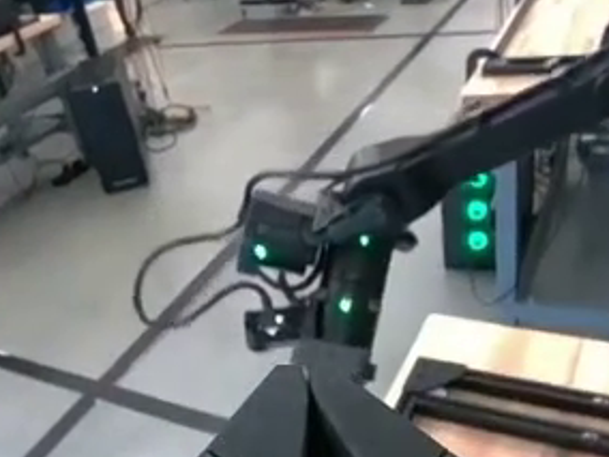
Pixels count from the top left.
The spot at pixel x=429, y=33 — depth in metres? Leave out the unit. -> 5.16
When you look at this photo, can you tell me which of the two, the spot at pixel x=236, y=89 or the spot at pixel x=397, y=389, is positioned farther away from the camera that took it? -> spot at pixel x=236, y=89
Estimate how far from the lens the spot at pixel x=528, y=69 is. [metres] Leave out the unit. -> 1.76
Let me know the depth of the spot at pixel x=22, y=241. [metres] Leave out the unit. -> 3.33
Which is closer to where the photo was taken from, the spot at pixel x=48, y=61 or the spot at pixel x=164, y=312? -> spot at pixel x=164, y=312
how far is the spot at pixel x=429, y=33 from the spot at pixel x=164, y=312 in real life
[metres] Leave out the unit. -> 3.36
